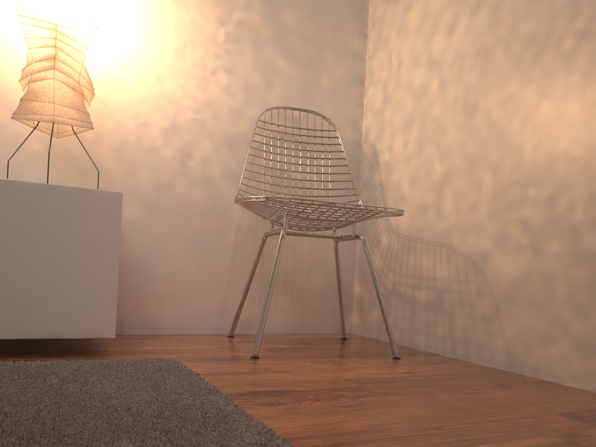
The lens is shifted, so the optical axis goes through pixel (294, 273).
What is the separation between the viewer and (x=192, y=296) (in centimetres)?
192

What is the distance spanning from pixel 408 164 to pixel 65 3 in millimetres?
1233

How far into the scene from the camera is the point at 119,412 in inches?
31.0

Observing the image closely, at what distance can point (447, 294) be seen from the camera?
1716mm

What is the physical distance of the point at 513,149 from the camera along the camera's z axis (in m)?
1.50

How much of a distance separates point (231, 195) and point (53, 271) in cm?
83

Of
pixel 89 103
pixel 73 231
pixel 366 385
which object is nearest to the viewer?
pixel 366 385

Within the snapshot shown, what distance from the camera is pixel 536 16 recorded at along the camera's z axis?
1.45 m

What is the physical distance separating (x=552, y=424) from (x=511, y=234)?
0.69 m

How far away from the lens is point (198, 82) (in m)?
1.91

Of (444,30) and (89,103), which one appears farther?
(444,30)

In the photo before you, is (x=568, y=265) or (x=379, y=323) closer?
(x=568, y=265)

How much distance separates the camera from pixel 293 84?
2079mm

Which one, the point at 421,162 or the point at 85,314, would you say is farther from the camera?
the point at 421,162

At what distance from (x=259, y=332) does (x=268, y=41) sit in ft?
3.99

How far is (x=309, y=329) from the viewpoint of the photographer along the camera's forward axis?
2.14m

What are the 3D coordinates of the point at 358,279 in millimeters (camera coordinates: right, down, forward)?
(275, 27, 2208)

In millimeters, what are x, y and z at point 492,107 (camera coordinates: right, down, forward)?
(609, -511, 1581)

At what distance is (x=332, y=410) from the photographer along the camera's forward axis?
952 millimetres

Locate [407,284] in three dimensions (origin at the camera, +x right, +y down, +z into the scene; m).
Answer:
(0.42, 0.04, 1.91)

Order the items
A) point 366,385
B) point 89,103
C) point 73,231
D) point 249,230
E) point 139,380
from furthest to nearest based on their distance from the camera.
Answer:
point 249,230, point 89,103, point 73,231, point 366,385, point 139,380

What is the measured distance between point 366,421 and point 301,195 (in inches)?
47.2

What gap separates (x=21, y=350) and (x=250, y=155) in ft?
3.28
